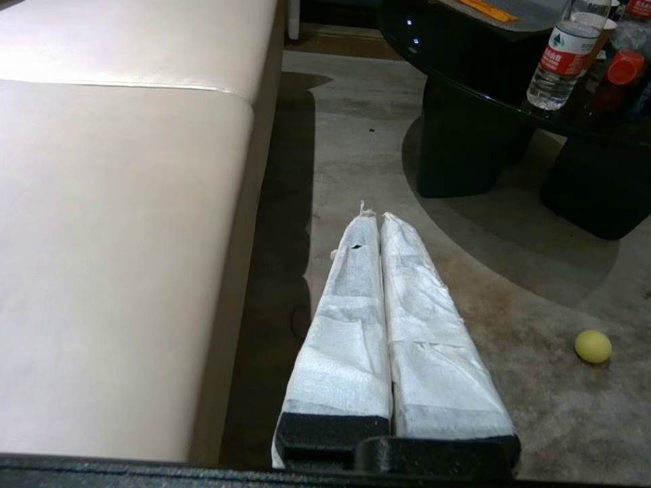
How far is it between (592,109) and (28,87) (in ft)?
2.98

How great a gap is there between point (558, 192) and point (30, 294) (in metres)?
1.24

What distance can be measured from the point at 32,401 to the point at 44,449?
3.9cm

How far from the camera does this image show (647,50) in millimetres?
935

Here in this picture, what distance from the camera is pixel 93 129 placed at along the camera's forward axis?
0.58 meters

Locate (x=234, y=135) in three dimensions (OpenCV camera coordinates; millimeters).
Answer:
(-128, -151, 621)

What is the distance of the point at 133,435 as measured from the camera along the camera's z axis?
321 mm

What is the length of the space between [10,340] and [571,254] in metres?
1.19

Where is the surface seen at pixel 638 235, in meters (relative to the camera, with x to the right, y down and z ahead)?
(0.876, -0.023, 1.204)

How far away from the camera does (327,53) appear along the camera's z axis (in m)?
1.86

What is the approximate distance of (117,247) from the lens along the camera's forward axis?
0.44 metres

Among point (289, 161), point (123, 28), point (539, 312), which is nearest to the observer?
point (123, 28)

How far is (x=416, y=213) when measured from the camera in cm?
119.3

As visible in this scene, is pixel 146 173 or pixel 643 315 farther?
pixel 643 315

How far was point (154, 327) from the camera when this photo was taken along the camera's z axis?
0.38 metres

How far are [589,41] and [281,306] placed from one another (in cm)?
72.0

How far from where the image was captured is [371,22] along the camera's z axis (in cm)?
203.7

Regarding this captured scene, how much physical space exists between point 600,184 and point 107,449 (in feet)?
3.98

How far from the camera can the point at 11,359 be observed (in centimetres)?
34.6

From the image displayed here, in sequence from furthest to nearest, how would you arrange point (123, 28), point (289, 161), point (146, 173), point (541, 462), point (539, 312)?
point (289, 161) > point (539, 312) > point (123, 28) > point (541, 462) > point (146, 173)

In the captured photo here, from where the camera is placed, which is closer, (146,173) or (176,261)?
(176,261)

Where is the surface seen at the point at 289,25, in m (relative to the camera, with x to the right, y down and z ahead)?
(-0.152, -0.931, 1.890)

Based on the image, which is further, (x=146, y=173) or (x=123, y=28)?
(x=123, y=28)
